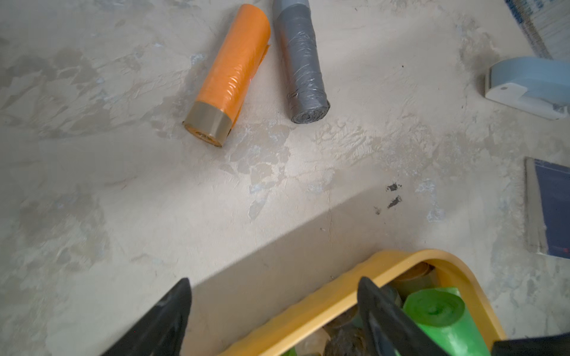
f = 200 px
Q1. My fingers need to get to the grey roll near (303, 61). Left or right, up or down, forward or back, by how much each?
A1. The move is 1.2 inches right, 3.6 inches up and 7.2 inches forward.

Q2. With depth held fixed, what translation aligns the gripper with the orange roll near (234, 70)?
A2. Adjust 1.6 inches left and 3.3 inches up.

Q3. What's the forward offset of the orange roll near (234, 70) from the fingertips along the tool axis?
A3. 6.5 inches.

